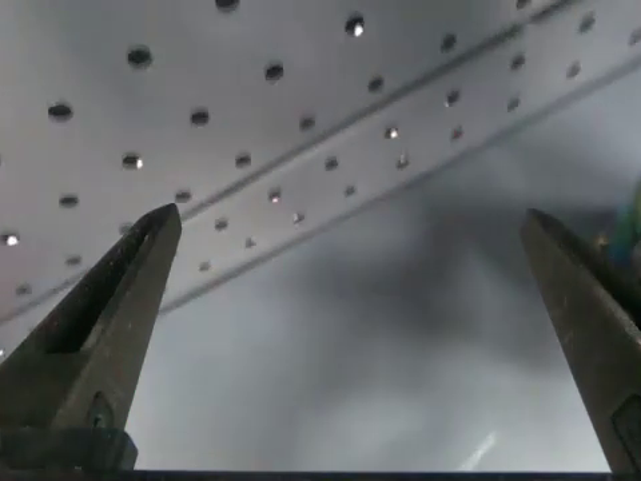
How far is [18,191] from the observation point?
4.76 inches

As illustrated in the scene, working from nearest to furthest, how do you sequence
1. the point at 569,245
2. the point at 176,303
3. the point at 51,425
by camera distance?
the point at 51,425 < the point at 569,245 < the point at 176,303

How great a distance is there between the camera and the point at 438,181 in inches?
7.72

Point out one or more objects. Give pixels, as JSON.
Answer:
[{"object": "pegboard back wall", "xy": [222, 120]}]

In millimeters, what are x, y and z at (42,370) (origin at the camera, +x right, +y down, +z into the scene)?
(-47, 22, 74)

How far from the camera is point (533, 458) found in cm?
15.6

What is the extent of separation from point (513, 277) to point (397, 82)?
8.9 cm

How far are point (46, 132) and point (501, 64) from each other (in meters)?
0.148

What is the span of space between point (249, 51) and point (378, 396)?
13.5 centimetres

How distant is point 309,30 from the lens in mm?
117

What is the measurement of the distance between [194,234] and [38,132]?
69mm

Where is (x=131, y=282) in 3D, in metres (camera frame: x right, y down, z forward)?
(-0.040, 0.009, 0.094)

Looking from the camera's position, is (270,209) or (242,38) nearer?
(242,38)

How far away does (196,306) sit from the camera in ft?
0.698

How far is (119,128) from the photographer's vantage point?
118mm

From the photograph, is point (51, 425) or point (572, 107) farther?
point (572, 107)

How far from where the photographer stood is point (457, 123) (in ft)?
0.585

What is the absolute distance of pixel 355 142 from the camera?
0.163 meters
